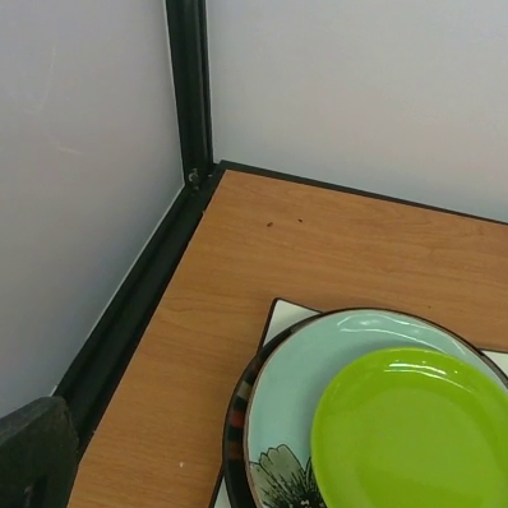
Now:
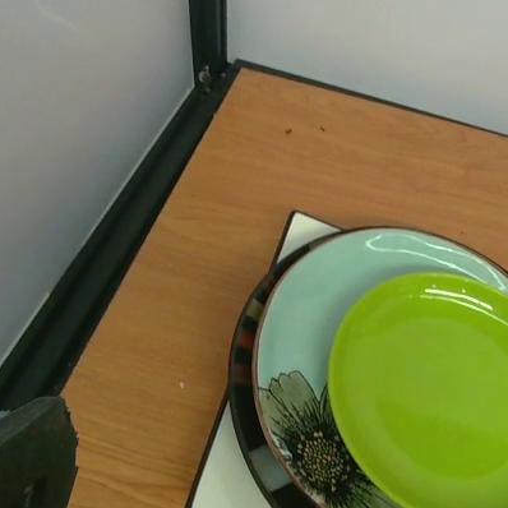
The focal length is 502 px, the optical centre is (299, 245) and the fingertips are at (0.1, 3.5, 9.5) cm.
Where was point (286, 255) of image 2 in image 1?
[271, 339]
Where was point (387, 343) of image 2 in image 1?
[362, 415]
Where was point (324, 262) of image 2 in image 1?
[305, 343]
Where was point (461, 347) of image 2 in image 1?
[427, 413]
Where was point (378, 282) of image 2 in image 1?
[352, 359]
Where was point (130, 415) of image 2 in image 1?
[135, 496]
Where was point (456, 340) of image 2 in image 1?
[422, 407]
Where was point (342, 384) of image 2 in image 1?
[324, 454]
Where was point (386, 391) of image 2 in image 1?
[364, 458]
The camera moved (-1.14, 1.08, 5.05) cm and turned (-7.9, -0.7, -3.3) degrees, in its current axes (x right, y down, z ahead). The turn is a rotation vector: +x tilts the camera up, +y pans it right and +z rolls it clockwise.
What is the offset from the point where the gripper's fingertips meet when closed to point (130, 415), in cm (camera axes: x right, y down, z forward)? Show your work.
Match in image 1: (135, 496)
Lens distortion: small, but the point shifts too little to triangulate reliably
Estimated depth ≈ 30.2 cm
Right of the camera = (x - centre x) · depth / focal length = (130 - 299) · 30.2 / 502 = -10.2 cm
Down from the camera = (y - centre y) · depth / focal length = (415 - 245) · 30.2 / 502 = 10.2 cm
From the fingertips = (right, down, depth) - fingertips = (-10.2, 10.2, 30.2) - (0.1, 3.5, 9.5) = (-10.3, 6.7, 20.7) cm
Is that point where the fingertips would close? no
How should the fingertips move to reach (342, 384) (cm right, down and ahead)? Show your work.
Match in image 1: (324, 454)
Lens distortion: small
Corrected for the turn = (324, 454) rotated by (7.9, 0.7, 3.3) degrees = (319, 378)
Disparity in x = 319 - 342 = -23 px
Pixels from centre = 319 - 299 = 20 px
Depth = (focal length · move right - pixels from centre · move ahead) / disparity = (502 · (-1.14) - 20 · 5.05) / (-23) = (-572.28 - 101) / (-23) = -673.28 / (-23) = 29.3 cm
Right of the camera = (x - centre x) · depth / focal length = (342 - 299) · 29.3 / 502 = 2.5 cm
Down from the camera = (y - centre y) · depth / focal length = (384 - 245) · 29.3 / 502 = 8.1 cm
From the fingertips = (right, down, depth) - fingertips = (2.5, 8.1, 29.3) - (0.1, 3.5, 9.5) = (2.4, 4.6, 19.8) cm
Is that point where the fingertips would close? no
